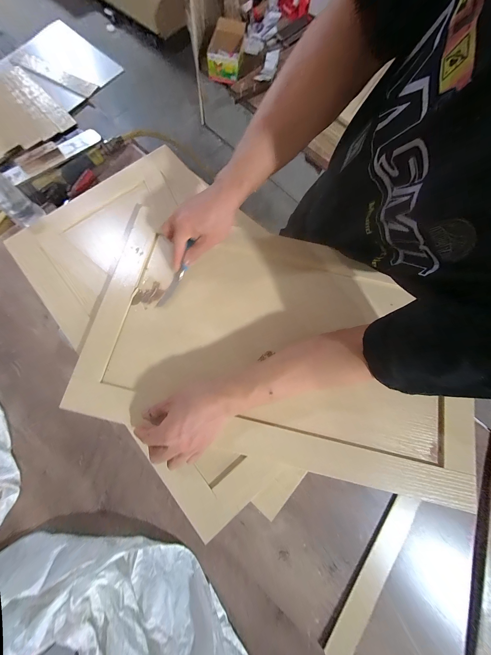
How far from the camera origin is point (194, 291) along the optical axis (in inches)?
14.91

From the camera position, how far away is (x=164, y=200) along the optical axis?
0.433 meters

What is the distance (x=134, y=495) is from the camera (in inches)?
14.84

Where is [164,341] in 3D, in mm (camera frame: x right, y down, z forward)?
(-141, 24, 361)

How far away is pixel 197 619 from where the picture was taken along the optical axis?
318 millimetres

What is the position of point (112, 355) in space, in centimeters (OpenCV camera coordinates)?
(-22.5, 4.7, 35.1)

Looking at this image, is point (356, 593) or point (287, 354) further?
point (356, 593)

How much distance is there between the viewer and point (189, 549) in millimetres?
356

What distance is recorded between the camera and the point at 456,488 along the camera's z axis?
306 mm

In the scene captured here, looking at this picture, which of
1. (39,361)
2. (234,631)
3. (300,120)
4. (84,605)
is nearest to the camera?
(300,120)

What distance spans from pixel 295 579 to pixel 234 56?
2.314m

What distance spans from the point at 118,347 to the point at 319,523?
0.477 meters

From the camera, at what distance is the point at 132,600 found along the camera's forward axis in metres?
0.314

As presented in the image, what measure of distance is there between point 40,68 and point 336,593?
141.7cm

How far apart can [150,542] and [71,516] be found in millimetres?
152

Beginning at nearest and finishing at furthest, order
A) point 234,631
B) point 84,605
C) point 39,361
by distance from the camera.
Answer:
1. point 84,605
2. point 234,631
3. point 39,361

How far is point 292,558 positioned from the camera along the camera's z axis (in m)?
0.352

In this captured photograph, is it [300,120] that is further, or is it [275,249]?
[275,249]

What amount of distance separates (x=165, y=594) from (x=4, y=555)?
27.7cm

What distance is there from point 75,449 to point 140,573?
23.3cm

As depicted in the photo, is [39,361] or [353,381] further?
[39,361]

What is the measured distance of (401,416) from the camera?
0.335 m

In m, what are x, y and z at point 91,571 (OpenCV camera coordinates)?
(-0.229, 0.363, 0.309)
